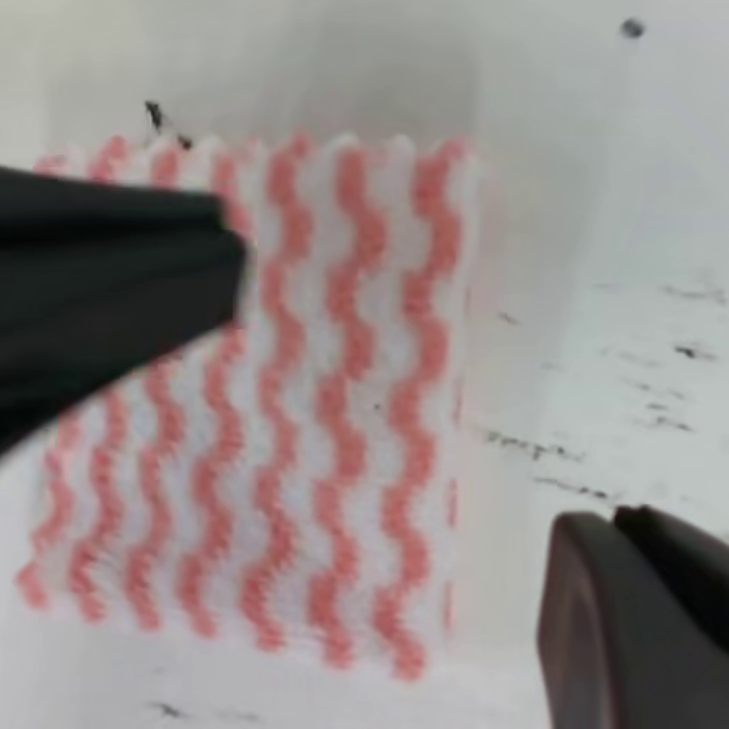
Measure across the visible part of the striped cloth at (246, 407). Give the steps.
True size: about 11.3 cm
Edge pixels: (234, 638), (260, 143)
Size in the image = sqrt((260 - 234)^2 + (638 - 143)^2) = 496 px
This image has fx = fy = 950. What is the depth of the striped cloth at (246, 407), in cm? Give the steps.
Depth = focal length * true size / size in the image = 950 * 11.3 / 496 = 21.6 cm
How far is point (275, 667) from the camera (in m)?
0.219
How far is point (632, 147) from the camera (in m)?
0.194
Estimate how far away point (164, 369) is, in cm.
21.9
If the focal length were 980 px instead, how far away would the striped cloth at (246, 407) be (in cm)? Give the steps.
Depth = focal length * true size / size in the image = 980 * 11.3 / 496 = 22.3 cm
